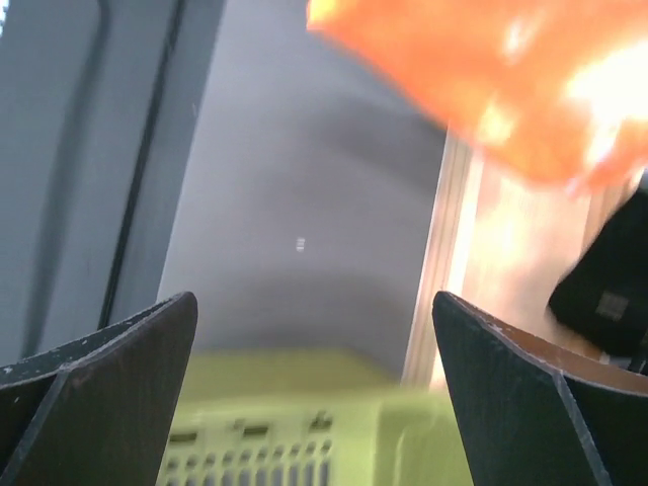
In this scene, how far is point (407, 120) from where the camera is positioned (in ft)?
1.377

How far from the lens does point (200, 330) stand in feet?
1.195

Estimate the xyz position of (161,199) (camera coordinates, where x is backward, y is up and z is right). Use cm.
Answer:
(-35.2, 4.1, -14.5)

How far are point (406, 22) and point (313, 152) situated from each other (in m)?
0.193

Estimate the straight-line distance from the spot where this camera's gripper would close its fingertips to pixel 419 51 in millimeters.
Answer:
158

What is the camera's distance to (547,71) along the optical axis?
0.728 ft

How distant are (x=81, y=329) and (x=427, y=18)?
1.134 ft

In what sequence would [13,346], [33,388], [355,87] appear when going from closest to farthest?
1. [33,388]
2. [13,346]
3. [355,87]

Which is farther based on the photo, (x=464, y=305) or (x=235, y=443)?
(x=235, y=443)

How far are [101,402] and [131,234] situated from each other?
294mm

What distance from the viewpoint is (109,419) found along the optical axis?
8.7 centimetres

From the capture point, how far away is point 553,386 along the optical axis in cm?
7.3

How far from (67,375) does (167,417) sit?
2.15 inches

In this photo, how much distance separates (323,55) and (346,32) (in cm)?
18.8

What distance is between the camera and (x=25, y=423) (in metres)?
0.063

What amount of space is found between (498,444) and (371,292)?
321mm

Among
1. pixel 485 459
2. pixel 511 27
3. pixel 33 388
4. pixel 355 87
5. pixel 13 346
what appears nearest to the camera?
pixel 33 388

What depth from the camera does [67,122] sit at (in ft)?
1.049

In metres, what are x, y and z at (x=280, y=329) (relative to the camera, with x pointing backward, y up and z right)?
(-0.388, -0.081, -0.042)

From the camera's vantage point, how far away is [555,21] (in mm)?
201

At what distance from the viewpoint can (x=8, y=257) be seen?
12.31 inches

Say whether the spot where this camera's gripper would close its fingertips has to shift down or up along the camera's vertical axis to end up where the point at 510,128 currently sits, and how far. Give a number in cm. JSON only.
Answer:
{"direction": "up", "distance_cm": 9.8}

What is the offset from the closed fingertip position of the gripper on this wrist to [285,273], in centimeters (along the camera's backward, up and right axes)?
(-23.7, -0.6, -3.4)

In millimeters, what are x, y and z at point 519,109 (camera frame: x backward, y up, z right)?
(-247, 86, 123)

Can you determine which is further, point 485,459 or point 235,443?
point 235,443

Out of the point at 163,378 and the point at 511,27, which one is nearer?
the point at 163,378

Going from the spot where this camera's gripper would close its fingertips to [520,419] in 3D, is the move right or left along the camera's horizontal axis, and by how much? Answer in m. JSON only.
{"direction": "right", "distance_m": 0.046}
